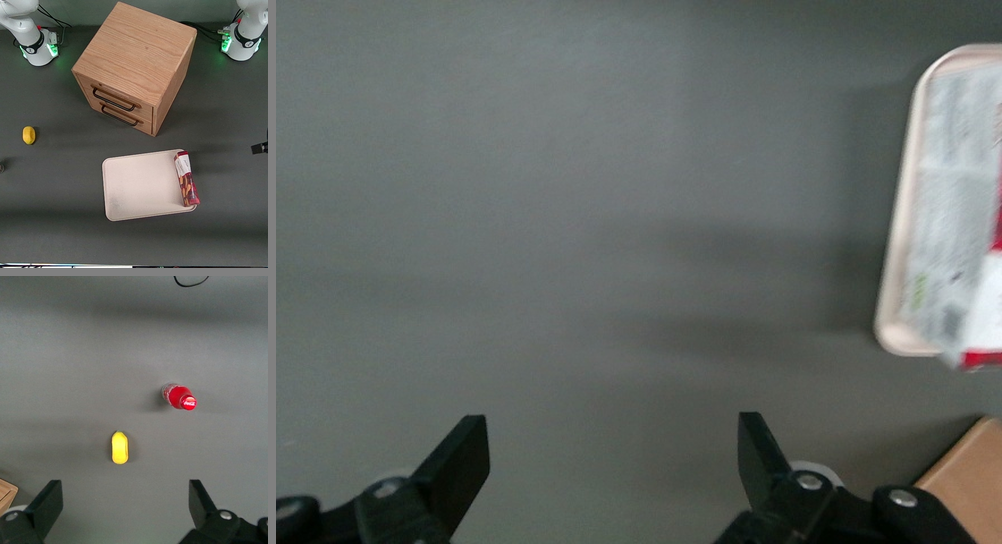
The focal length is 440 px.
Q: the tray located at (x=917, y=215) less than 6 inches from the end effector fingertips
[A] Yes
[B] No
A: [B] No
